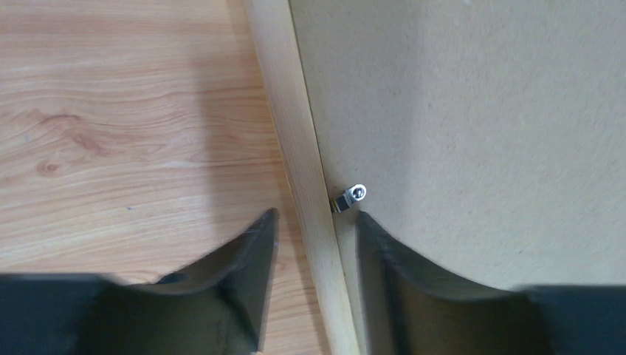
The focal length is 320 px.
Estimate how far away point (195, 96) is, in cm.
13.1
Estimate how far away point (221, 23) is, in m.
0.124
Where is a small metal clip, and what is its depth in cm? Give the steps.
Location: (353, 195)
Endpoints: (330, 208), (365, 188)
Apparent size = sqrt((365 - 330)^2 + (208 - 188)^2) = 40 px
Real size ≈ 1.9 cm
Depth = focal length * real size / apparent size = 320 * 1.9 / 40 = 15.2 cm
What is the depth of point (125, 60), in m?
0.123
